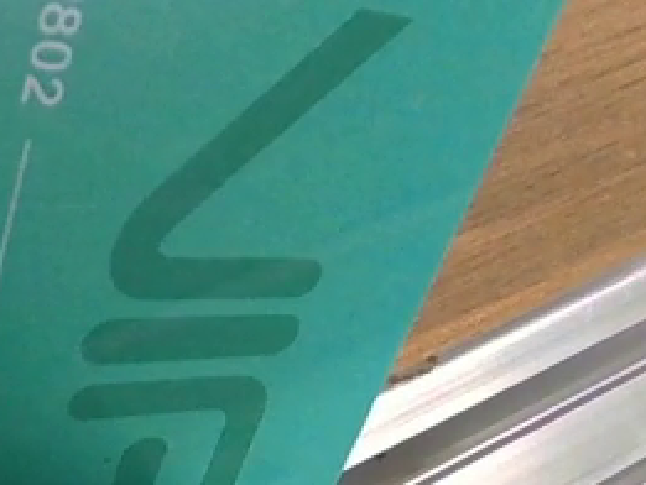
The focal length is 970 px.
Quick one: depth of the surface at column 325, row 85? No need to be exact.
3in
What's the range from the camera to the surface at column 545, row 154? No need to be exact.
4in
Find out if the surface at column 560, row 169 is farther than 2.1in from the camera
Yes
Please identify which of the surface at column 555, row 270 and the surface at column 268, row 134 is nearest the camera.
The surface at column 268, row 134
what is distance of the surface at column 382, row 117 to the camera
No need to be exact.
3in
